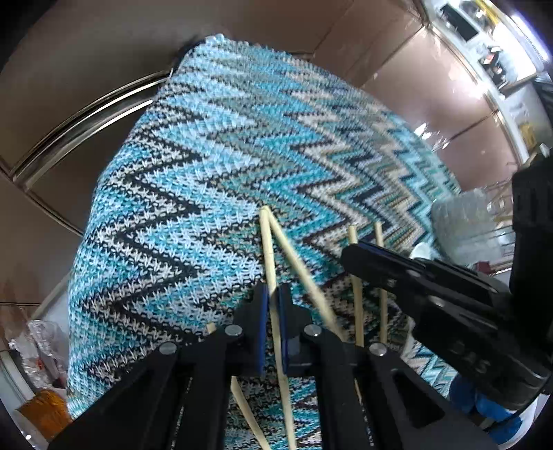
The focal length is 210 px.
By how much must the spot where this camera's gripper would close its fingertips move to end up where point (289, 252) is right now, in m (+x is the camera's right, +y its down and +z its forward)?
(0.010, -0.022, 0.007)

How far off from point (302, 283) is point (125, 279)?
11.1 cm

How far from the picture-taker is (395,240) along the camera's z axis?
0.188 m

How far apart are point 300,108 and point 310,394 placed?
24.8 centimetres

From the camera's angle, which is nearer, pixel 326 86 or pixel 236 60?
pixel 236 60

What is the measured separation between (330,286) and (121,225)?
0.474 ft

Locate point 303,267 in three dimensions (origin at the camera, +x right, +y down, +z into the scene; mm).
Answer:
(20, 23, 139)

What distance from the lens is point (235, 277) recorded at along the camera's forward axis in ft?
0.403

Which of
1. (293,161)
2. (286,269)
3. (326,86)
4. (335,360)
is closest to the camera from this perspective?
(335,360)

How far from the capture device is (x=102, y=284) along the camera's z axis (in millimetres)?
89

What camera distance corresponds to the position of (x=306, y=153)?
16.9 centimetres

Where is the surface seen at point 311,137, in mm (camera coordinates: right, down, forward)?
(35, -87, 177)

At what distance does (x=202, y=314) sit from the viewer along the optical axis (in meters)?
0.110

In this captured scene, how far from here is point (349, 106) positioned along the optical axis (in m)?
0.221

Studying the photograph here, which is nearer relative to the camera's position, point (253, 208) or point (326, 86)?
point (253, 208)

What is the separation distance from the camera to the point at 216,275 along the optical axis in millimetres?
119

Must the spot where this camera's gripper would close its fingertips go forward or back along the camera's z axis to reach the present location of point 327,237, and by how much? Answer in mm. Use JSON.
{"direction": "forward", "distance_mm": 26}

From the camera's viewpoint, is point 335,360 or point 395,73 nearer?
point 335,360

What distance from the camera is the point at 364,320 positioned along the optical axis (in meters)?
0.150

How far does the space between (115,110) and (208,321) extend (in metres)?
0.250

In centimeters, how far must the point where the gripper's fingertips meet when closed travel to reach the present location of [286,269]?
1.5

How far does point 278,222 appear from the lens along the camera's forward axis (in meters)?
0.143

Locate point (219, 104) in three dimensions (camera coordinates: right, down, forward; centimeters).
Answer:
(-4.6, -10.8, 15.0)

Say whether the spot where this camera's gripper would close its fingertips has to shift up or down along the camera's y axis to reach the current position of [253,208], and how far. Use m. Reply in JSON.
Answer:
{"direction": "up", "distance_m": 0.051}

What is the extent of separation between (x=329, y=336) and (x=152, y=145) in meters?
0.155

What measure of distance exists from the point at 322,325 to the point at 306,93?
0.226 meters

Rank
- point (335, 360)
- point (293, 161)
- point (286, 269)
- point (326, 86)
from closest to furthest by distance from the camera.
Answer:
point (335, 360), point (286, 269), point (293, 161), point (326, 86)
